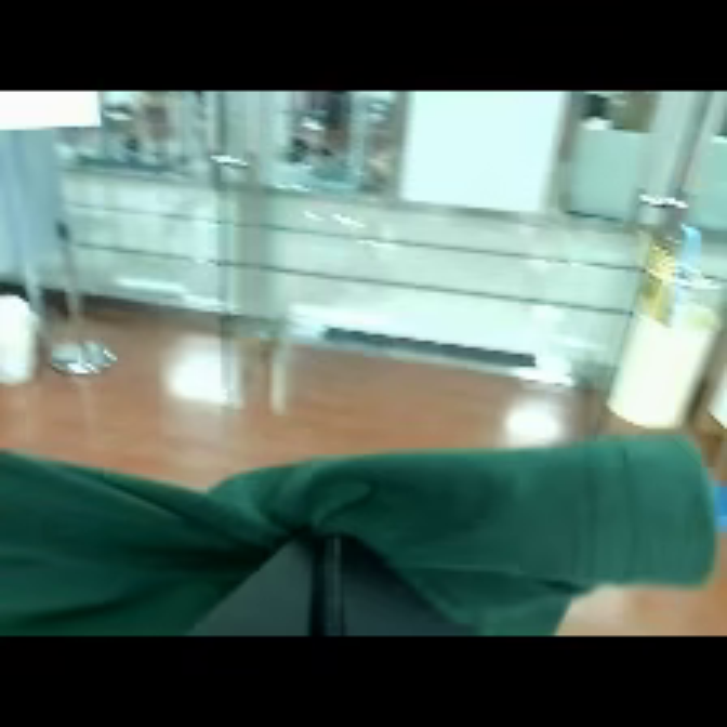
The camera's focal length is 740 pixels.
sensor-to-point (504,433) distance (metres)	1.26
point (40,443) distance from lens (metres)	1.19
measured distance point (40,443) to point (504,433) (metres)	0.76
